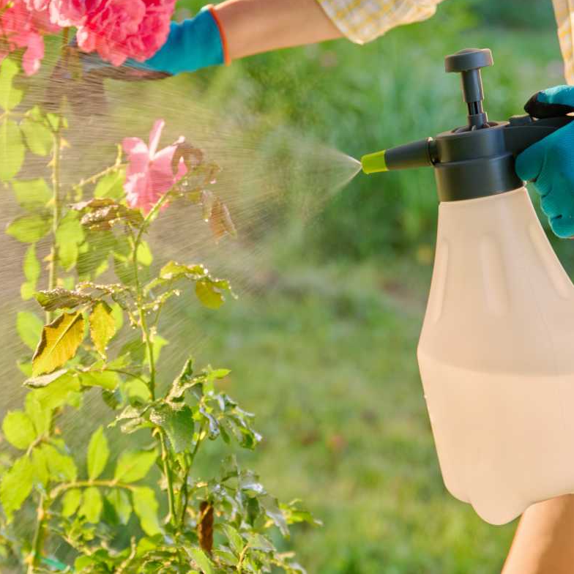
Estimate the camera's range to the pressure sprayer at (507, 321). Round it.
The depth is 42 inches.
